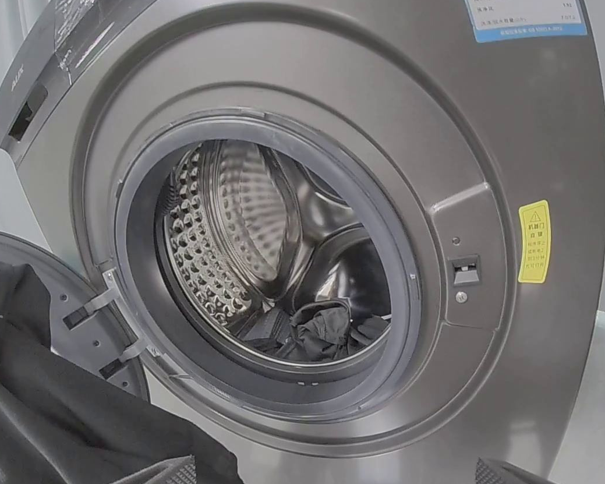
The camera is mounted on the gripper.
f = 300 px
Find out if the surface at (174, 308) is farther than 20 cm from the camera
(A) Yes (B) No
A
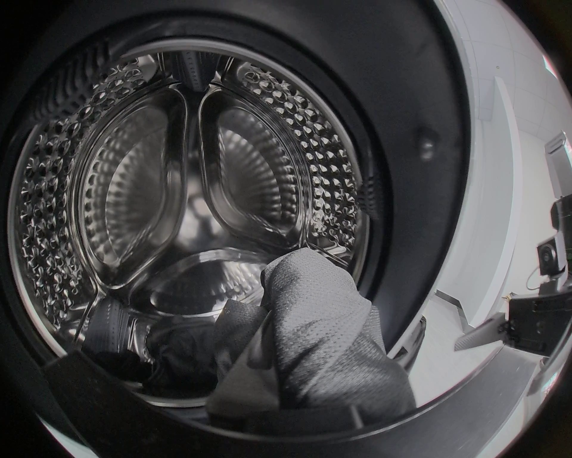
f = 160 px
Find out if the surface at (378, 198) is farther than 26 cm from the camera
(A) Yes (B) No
B
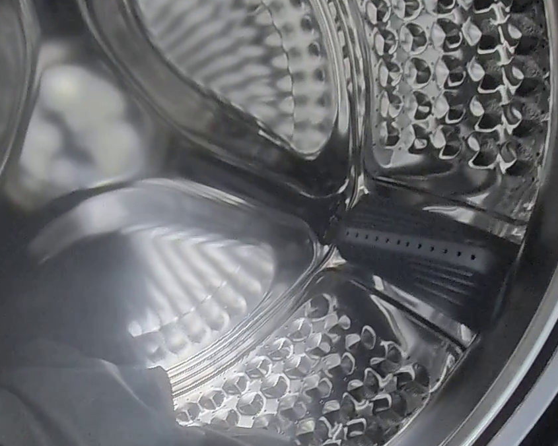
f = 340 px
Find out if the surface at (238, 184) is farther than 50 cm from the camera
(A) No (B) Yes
A
